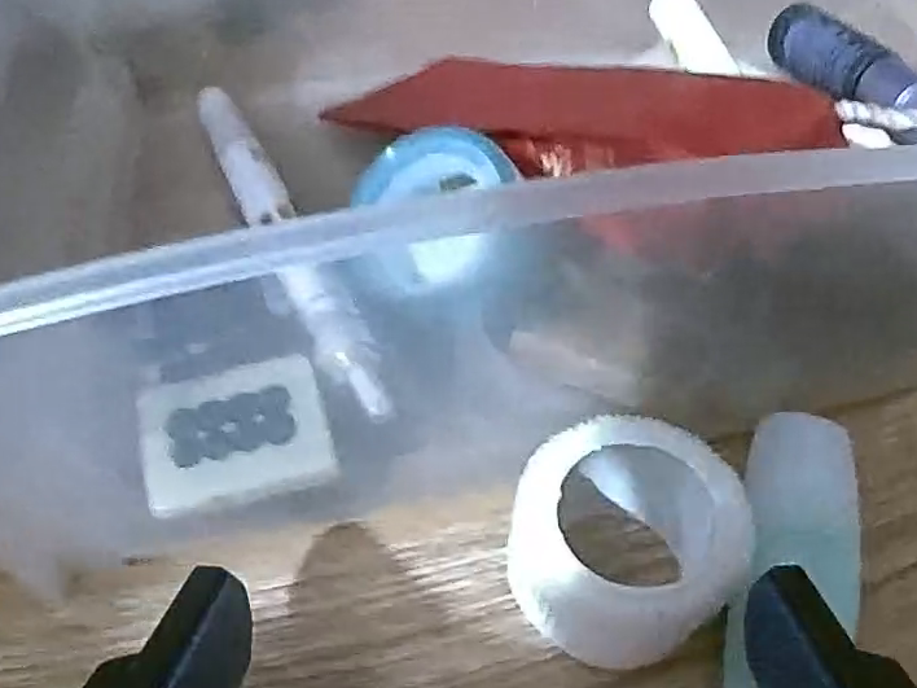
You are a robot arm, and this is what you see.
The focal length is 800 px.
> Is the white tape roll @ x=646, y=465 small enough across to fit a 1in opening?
no
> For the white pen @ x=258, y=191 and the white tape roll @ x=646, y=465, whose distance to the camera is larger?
the white pen
